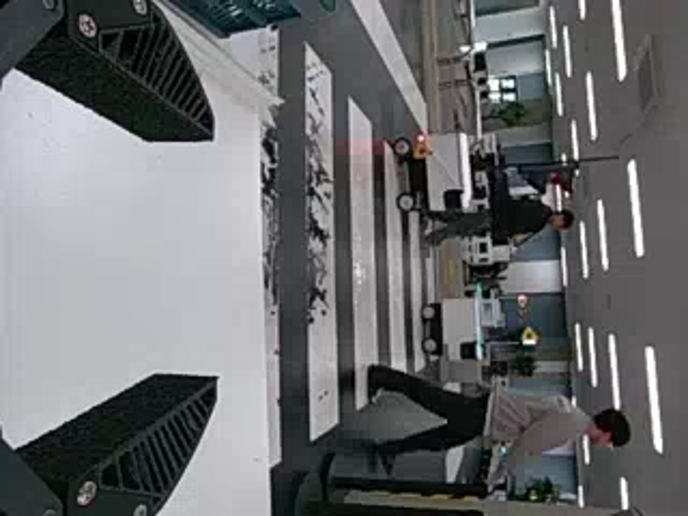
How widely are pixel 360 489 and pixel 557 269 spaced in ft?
35.101

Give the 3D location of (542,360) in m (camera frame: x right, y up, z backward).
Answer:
(5.386, -2.771, -12.199)

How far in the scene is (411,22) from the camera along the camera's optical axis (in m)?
5.888

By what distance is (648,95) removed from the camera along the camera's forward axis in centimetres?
479.1

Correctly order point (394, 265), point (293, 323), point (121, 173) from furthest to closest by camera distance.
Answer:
1. point (394, 265)
2. point (293, 323)
3. point (121, 173)

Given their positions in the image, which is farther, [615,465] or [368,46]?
[615,465]

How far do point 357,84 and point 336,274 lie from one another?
5.304ft

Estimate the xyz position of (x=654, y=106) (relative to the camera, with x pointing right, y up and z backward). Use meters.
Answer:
(3.377, 1.653, -4.759)

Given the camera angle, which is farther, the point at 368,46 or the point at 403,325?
the point at 403,325

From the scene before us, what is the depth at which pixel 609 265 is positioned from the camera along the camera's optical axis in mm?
7417

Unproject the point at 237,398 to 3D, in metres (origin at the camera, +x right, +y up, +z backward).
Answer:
(-0.132, -0.177, -0.602)

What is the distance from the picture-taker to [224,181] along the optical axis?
1.987 ft

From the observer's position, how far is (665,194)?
4.617 metres

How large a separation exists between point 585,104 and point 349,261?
24.544 feet

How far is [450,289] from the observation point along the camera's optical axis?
722.1cm

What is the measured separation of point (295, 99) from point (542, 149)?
1063.2 centimetres

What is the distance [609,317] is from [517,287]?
4500 millimetres

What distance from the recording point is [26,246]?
0.370 meters

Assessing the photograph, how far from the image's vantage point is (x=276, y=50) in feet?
7.838

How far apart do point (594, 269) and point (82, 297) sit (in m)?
9.639

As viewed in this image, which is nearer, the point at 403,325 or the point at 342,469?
the point at 342,469

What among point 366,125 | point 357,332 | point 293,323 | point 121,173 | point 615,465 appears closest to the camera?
point 121,173

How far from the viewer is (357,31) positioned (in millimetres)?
3753
